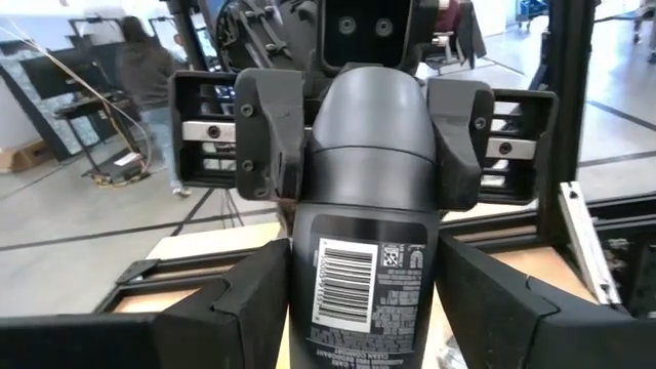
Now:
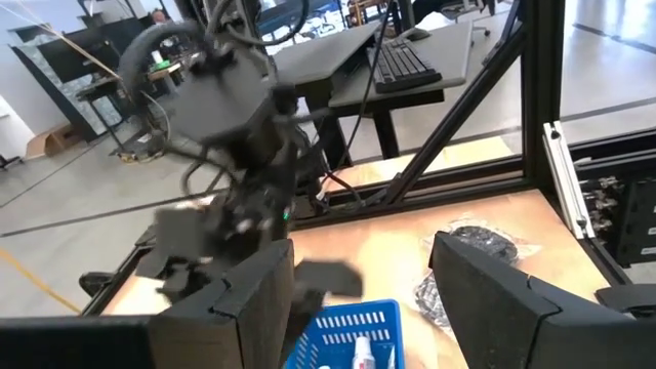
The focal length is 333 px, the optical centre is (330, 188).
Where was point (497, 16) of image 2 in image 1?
[476, 70]
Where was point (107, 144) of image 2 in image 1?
[80, 164]
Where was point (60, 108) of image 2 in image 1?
[35, 124]
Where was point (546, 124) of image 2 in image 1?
[564, 184]
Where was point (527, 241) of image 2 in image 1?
hidden
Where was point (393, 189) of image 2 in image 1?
hidden
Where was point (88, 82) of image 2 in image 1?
[69, 101]
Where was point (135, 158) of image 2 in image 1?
[110, 181]
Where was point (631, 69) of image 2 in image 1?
[599, 127]
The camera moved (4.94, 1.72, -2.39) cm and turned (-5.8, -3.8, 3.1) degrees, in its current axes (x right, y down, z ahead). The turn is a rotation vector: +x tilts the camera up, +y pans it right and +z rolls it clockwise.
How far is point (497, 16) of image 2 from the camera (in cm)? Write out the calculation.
Same point in image 1: (476, 70)
Lens distortion: small
Without the rotation = (476, 70) rotated by (5.8, 3.8, -3.1) degrees = (502, 17)
Disparity in x = 502 − 497 = 5 px, too small to triangulate
Depth by eye ≈ 349.0 cm
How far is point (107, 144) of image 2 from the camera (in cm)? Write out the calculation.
Same point in image 1: (80, 164)
Lens distortion: small
Without the rotation = (80, 164) rotated by (5.8, 3.8, -3.1) degrees = (109, 144)
Disparity in x = 109 − 107 = 2 px, too small to triangulate
Depth by eye ≈ 515.8 cm
